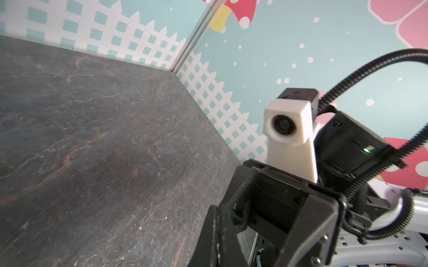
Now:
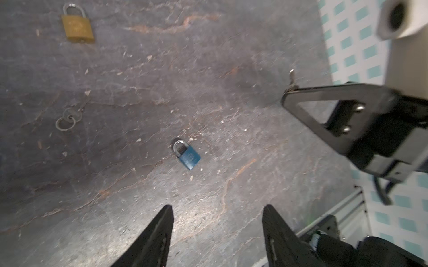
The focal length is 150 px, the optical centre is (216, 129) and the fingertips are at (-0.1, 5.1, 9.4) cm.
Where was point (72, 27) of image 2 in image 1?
out of view
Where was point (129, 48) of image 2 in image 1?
out of view
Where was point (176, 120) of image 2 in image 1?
out of view
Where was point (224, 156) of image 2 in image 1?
[155, 260]
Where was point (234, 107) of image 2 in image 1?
[147, 206]
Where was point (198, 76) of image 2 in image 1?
[98, 203]
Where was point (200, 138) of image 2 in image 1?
[121, 264]
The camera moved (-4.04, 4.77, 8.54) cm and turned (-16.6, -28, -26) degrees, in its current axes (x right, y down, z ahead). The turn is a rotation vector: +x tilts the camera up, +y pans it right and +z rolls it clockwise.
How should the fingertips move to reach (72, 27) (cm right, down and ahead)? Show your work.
Same point in image 1: out of view, so can't triangulate
Depth ≈ 17.0 cm
Right of the camera ≈ -16.5 cm
Down from the camera ≈ -10.9 cm
Offset = (right, down, depth) − fingertips = (-16.5, -10.9, 17.0) − (-0.1, 5.1, 9.4) = (-16.4, -16.0, 7.6) cm
Between the fingers? no
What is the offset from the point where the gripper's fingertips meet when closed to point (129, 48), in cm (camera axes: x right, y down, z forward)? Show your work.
Same point in image 1: out of view, so can't triangulate
Depth ≈ 20.6 cm
Right of the camera ≈ -12.0 cm
Down from the camera ≈ -10.4 cm
Offset = (right, down, depth) − fingertips = (-12.0, -10.4, 20.6) − (-0.1, 5.1, 9.4) = (-11.9, -15.5, 11.2) cm
Between the fingers? no
